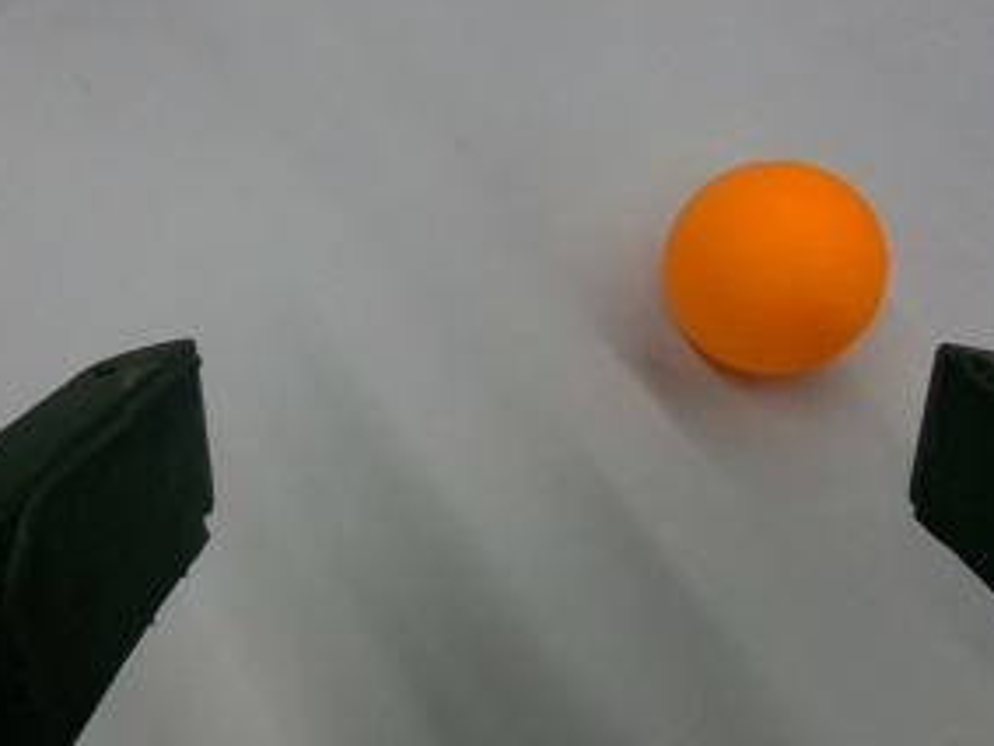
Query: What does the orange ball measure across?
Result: Around 3.7 centimetres
